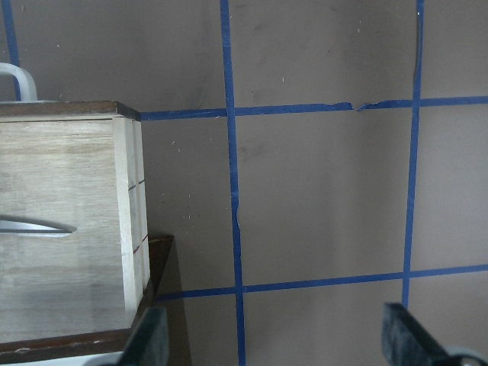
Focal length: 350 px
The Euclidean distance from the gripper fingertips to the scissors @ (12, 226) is 27 cm.
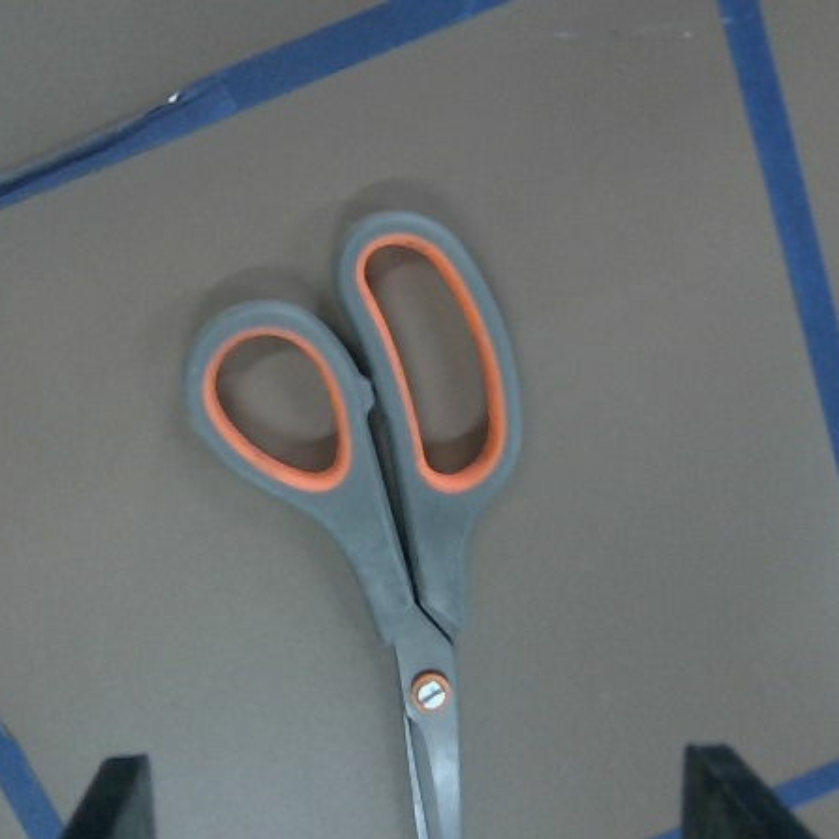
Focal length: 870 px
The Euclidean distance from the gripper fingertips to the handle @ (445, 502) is 7 cm.
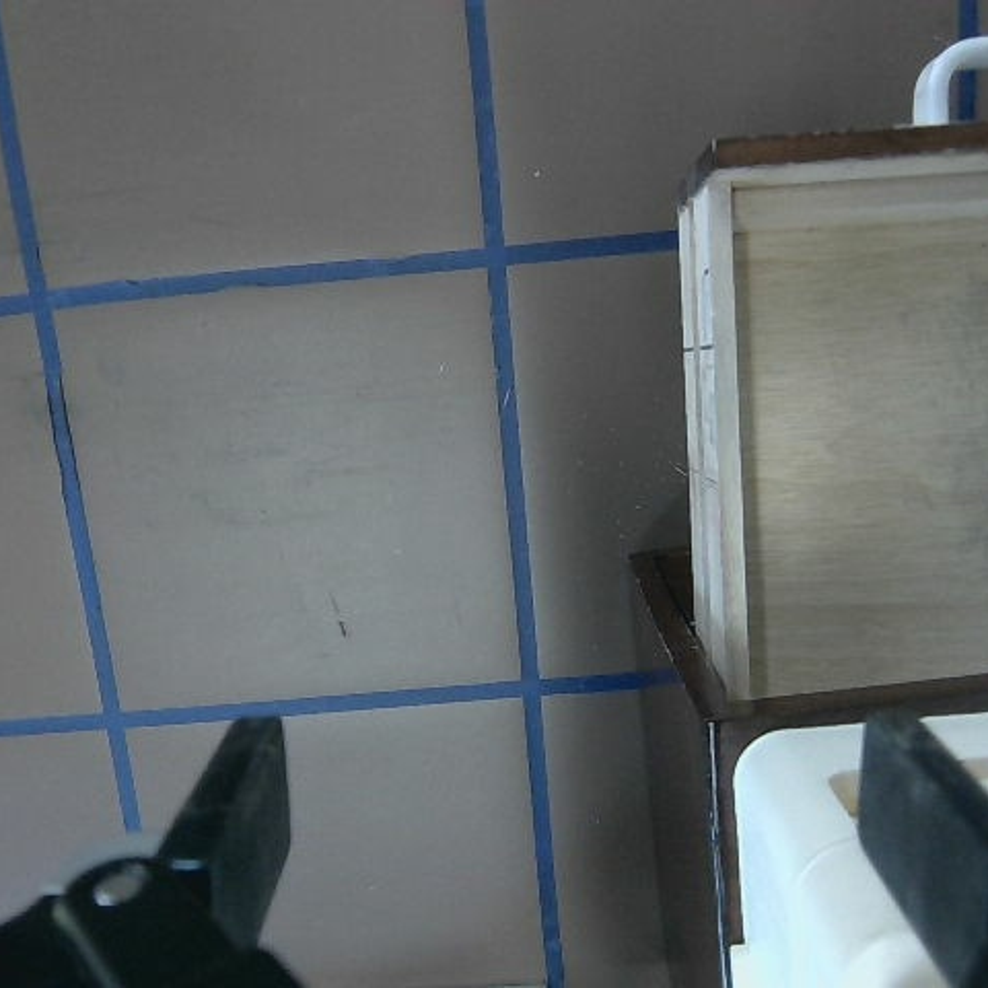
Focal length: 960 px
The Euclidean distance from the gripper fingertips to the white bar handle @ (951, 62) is 30 cm.
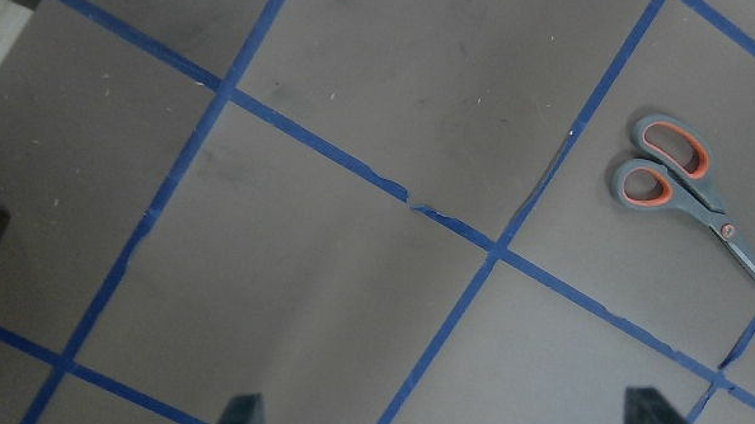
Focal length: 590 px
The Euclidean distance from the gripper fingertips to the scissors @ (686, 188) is 38 cm.
